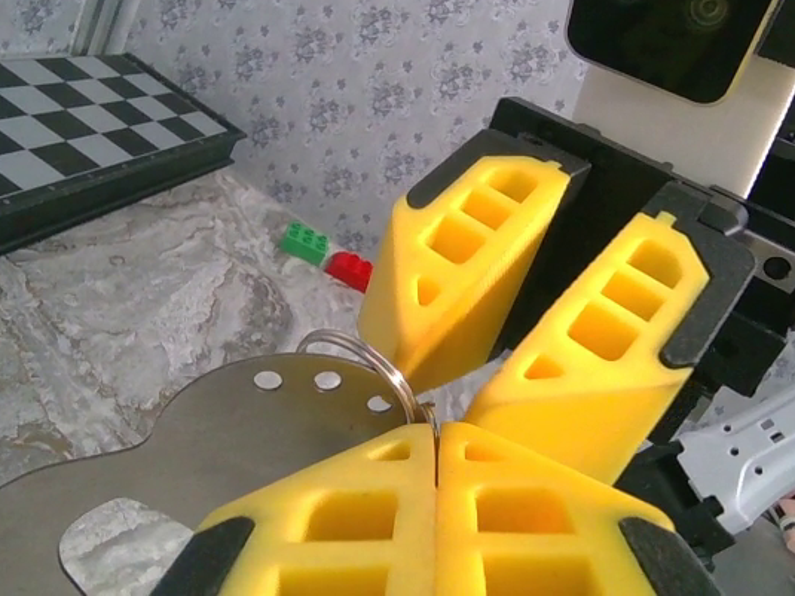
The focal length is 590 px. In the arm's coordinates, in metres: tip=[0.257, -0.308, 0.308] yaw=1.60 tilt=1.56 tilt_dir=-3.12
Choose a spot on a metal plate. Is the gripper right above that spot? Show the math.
Metal plate: pixel (228, 439)
Spot straight below the gripper: (433, 459)
Gap right in the picture ≈ -0.028 m
Gap up in the picture ≈ 0.015 m
Picture right, in the arm's axes = (cos(yaw), sin(yaw)) = (cos(1.60), sin(1.60)) = (-0.029, 1.000)
Picture up, in the arm's axes = (-sin(yaw), cos(yaw)) = (-1.000, -0.029)
Move = gap right × picture right + gap up × picture up = -0.028 × (-0.029, 1.000) + 0.015 × (-1.000, -0.029) = (-0.014, -0.028) m
Target = tip + move = (0.257, -0.308) + (-0.014, -0.028) = (0.243, -0.336) m
Distance to move = √((-0.014)² + (-0.028)²) = 0.031 m
Lined up (within 0.02 m)? 0.031 ≥ 0.02, so no
